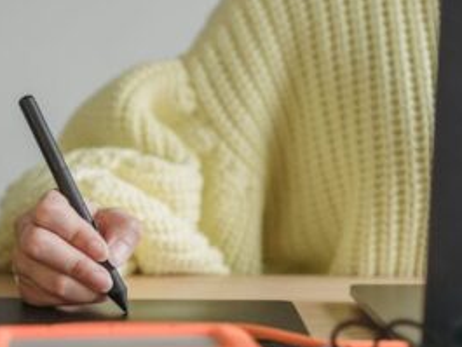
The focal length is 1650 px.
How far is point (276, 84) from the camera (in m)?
1.32
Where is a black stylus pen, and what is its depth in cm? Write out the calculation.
Position in the image: (68, 185)
Edges: (25, 96), (128, 312)
Apparent span = sqrt((128 - 25)^2 + (312 - 96)^2) = 239 px
Actual span: about 13.2 cm
Distance = focal length * actual span / apparent span = 1650 * 13.2 / 239 = 91.1 cm
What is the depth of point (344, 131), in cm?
128.9
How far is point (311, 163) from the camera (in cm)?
132.2
